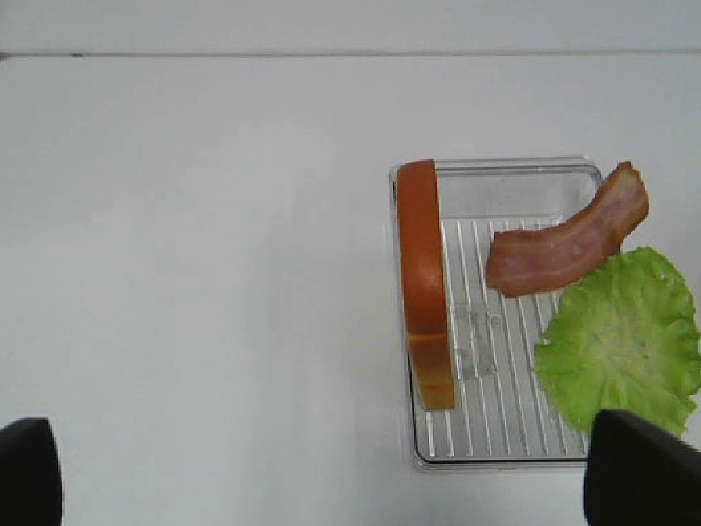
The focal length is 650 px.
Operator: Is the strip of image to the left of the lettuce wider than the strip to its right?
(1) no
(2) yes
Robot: 2
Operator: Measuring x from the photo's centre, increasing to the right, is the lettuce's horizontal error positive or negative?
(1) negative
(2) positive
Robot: 2
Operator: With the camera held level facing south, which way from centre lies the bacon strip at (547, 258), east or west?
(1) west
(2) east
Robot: 1
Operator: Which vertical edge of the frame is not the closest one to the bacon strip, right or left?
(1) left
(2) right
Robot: 1
